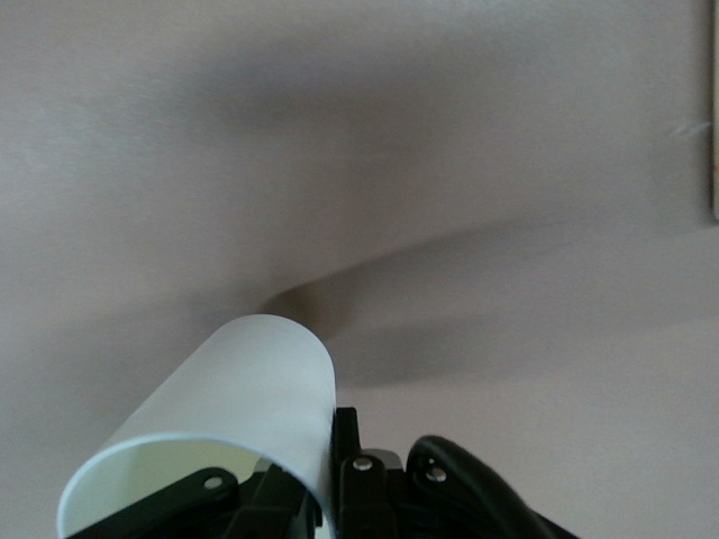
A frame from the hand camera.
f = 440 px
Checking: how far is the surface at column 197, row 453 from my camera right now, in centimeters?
That's 15.7cm.
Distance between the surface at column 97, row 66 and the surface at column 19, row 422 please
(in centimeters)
The distance is about 21.0cm.
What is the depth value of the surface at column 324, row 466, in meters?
0.117m or so.
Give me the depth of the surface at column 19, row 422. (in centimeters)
Roughly 24.4cm.
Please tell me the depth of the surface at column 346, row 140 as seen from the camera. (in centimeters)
The depth is 15.1cm.
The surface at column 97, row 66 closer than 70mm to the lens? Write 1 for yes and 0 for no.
0
